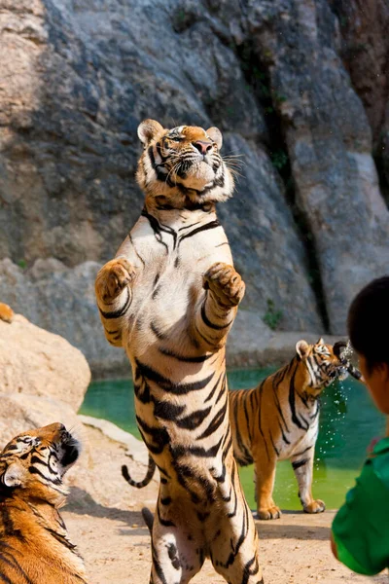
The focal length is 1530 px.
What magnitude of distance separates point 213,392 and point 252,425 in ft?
17.7

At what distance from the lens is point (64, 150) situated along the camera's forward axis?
83.0 feet

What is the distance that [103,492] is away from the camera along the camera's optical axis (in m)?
11.6

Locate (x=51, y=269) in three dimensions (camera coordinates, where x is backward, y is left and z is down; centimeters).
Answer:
(-2475, 231, -37)

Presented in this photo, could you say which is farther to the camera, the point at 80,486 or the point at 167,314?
the point at 80,486

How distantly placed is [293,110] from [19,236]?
260 inches

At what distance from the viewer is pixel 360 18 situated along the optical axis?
99.3ft

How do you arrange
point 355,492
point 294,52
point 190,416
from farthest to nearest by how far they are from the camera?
1. point 294,52
2. point 190,416
3. point 355,492

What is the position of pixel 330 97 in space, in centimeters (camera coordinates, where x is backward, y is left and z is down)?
(-2909, -257, -368)

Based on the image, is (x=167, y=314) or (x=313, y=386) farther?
(x=313, y=386)

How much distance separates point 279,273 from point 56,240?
4439 millimetres

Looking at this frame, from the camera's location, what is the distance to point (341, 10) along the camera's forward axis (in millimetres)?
30406

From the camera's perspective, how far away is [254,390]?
12.0 meters

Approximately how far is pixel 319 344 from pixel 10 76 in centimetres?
1412

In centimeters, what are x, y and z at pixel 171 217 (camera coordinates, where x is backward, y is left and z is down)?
(-636, 9, -31)

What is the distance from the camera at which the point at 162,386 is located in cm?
596

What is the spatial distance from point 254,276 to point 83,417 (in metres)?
12.0

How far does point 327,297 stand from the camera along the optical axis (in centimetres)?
2723

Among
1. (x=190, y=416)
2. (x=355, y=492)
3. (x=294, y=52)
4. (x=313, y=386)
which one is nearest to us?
(x=355, y=492)

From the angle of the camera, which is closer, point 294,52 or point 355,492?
point 355,492

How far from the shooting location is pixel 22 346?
43.4 ft

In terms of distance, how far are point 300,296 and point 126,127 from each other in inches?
171

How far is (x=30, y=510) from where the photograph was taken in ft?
17.7
